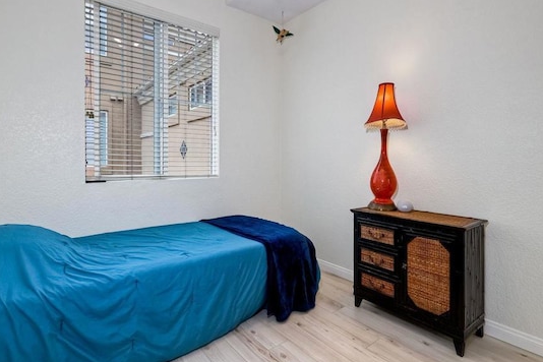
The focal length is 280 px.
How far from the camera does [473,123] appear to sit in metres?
2.00

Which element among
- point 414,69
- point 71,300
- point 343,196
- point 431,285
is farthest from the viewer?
point 343,196

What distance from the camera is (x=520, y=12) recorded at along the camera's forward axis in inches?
70.5

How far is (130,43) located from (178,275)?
1.95 m

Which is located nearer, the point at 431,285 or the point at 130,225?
the point at 431,285

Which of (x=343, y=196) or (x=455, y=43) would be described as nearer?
(x=455, y=43)

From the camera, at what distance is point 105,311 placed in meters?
1.37

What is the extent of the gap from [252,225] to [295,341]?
933 millimetres

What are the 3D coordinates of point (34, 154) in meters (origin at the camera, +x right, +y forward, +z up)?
(-1.66, 1.85, 0.19)

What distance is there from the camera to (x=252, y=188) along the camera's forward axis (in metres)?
3.16

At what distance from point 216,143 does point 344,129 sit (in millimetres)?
1266

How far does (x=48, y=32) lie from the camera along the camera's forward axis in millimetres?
1841

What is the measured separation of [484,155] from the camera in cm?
197

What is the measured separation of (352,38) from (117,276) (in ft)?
8.74

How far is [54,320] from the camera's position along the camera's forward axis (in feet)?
4.03

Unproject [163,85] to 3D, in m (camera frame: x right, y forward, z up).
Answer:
(-0.99, 2.48, 0.87)

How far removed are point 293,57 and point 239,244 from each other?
2248mm

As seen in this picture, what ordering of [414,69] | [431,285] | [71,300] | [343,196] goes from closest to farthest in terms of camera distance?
[71,300], [431,285], [414,69], [343,196]

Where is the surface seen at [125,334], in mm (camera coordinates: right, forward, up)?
(-747, 1431, -776)

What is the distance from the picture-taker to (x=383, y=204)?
7.25 ft

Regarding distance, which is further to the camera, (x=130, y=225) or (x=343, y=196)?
(x=343, y=196)

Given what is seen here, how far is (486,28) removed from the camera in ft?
6.27

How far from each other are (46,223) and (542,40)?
11.1 ft
